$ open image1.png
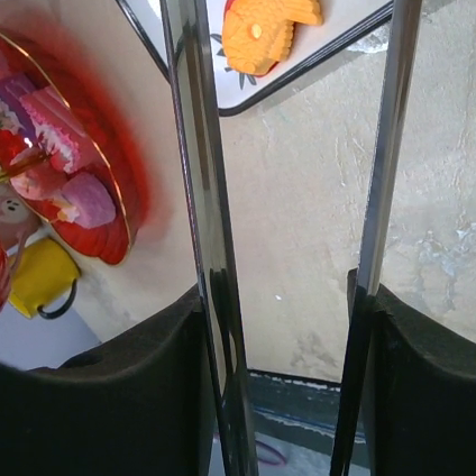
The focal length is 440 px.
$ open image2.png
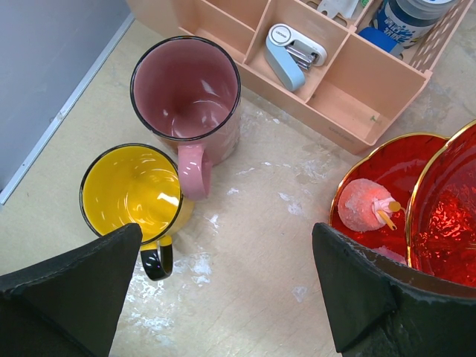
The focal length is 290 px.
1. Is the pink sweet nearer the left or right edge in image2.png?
right
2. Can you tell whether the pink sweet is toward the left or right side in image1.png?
left
